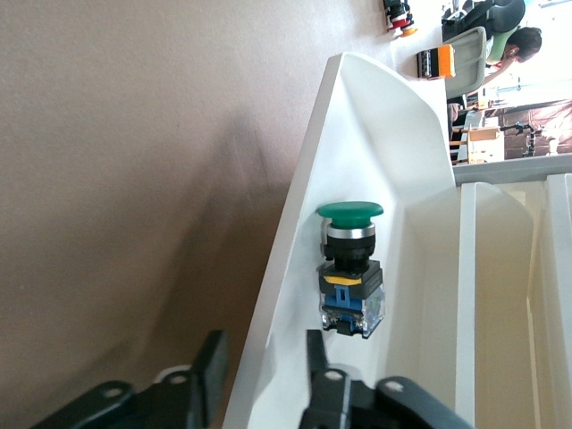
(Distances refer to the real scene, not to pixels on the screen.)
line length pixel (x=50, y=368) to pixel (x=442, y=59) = 90.0 cm
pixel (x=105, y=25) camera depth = 17.8 cm
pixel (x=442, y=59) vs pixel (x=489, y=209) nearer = Pixel (x=489, y=209)
